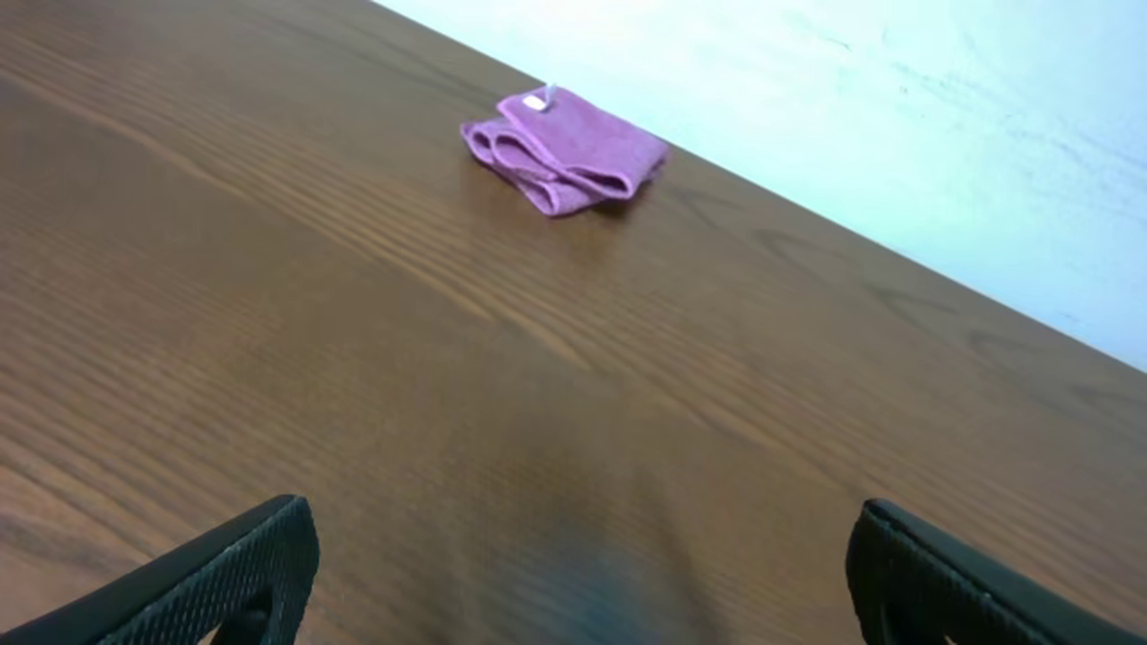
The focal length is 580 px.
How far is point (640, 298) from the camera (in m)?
0.393
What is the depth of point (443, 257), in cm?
35.6
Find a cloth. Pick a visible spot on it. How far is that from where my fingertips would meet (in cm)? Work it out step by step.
Where the fingertips would meet: pixel (570, 529), depth ≈ 9.5 cm
Cloth: pixel (576, 154), depth ≈ 43.0 cm
Ahead = object depth − fingertip depth = 43.0 − 9.5 = 33.5 cm
Right of the fingertips ≈ 0.1 cm
Down from the fingertips ≈ -15.8 cm
Distance = √(ahead² + right² + down²) = √(33.5² + 0.1² + (-15.8)²) = 37.0 cm
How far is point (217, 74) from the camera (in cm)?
41.8
